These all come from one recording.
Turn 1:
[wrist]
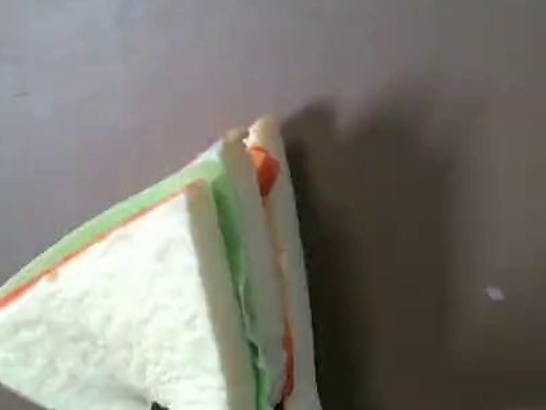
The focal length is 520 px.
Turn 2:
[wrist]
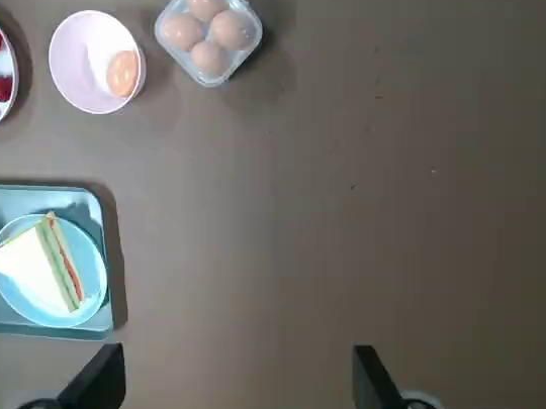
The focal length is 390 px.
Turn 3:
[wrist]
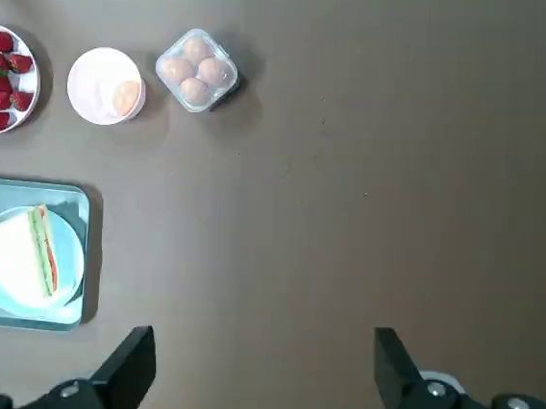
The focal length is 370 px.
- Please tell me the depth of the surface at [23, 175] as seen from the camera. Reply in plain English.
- As far as I can tell, the surface at [23, 175] is 64.9 centimetres from the camera.
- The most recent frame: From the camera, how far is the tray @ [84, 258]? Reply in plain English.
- As far as I can tell, the tray @ [84, 258] is 63.0 centimetres from the camera.
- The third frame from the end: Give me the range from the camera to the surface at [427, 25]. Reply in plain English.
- Seen from the camera, the surface at [427, 25] lies at a depth of 12.2 centimetres.
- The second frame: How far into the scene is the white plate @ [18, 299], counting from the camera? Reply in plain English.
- The distance from the camera to the white plate @ [18, 299] is 59.5 centimetres.
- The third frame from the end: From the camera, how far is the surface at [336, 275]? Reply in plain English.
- The camera sees the surface at [336, 275] at a depth of 15.6 centimetres.
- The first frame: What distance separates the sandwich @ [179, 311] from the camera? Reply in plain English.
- The sandwich @ [179, 311] appears at a camera distance of 11.8 centimetres.
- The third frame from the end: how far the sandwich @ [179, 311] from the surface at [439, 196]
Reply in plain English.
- The 3D distance between the sandwich @ [179, 311] and the surface at [439, 196] comes to 7.1 centimetres.
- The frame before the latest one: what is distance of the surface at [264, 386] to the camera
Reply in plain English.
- The distance between the lens and the surface at [264, 386] is 61.7 centimetres.
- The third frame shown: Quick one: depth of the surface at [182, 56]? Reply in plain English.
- Looking through the camera, the surface at [182, 56] is about 56.2 centimetres away.
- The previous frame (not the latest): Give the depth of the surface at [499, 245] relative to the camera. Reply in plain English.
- Measured from the camera, the surface at [499, 245] is 52.5 centimetres away.
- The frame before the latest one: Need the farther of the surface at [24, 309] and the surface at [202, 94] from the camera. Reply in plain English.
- Between the surface at [24, 309] and the surface at [202, 94], the greater distance from the camera belongs to the surface at [24, 309].
